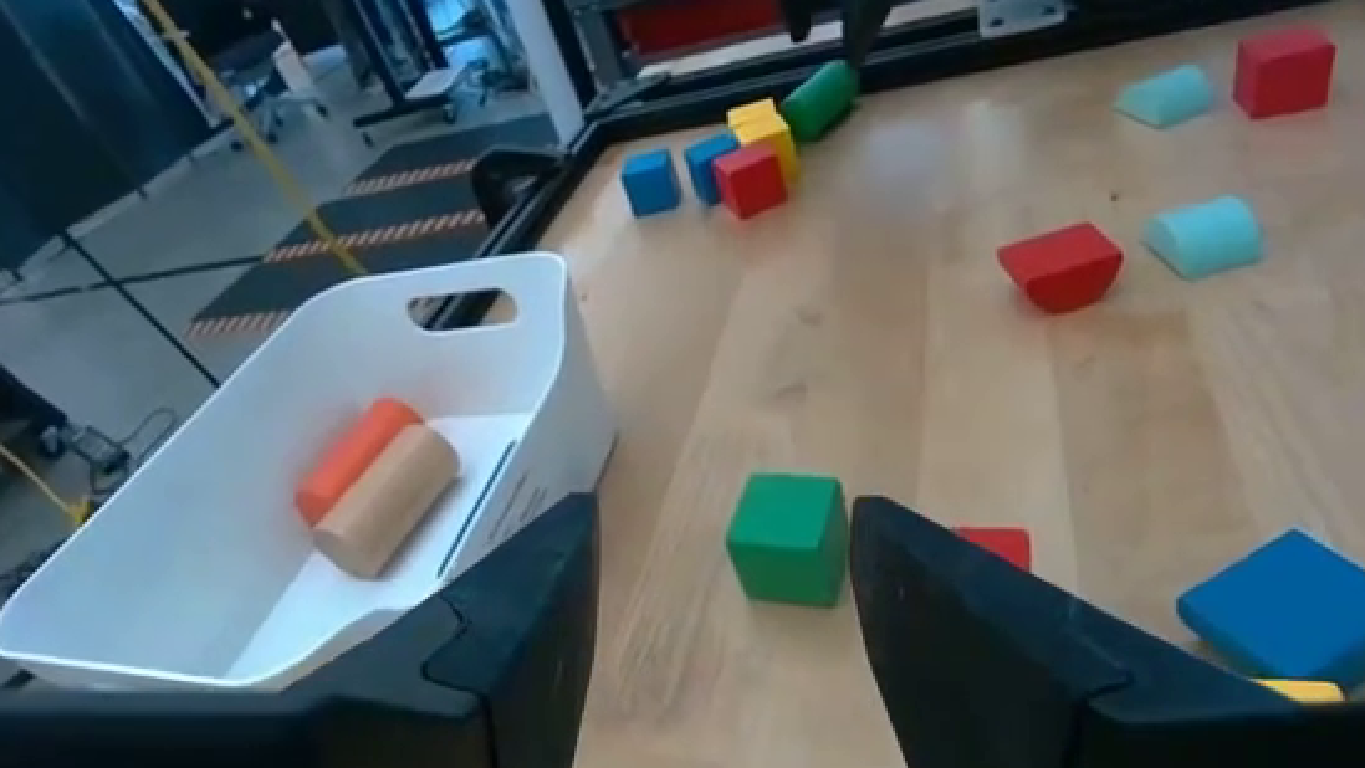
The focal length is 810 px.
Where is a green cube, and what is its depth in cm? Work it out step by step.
Pixel: (789, 538)
Endpoints: (783, 602), (792, 474)
Size in the image = √((792 − 783)² + (602 − 474)²) = 128 px
Physical size ≈ 4.1 cm
Distance = focal length × physical size / size in the image = 810 × 4.1 / 128 = 25.9 cm
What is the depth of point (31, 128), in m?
4.12
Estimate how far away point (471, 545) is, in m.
0.25
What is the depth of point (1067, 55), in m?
0.51
